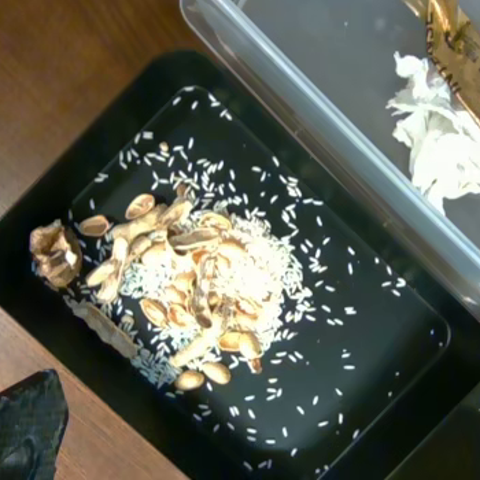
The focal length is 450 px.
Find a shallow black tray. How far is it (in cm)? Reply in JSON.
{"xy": [413, 338], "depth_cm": 30.2}
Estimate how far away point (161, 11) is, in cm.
29.5
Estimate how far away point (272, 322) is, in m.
0.30
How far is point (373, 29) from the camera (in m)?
0.30
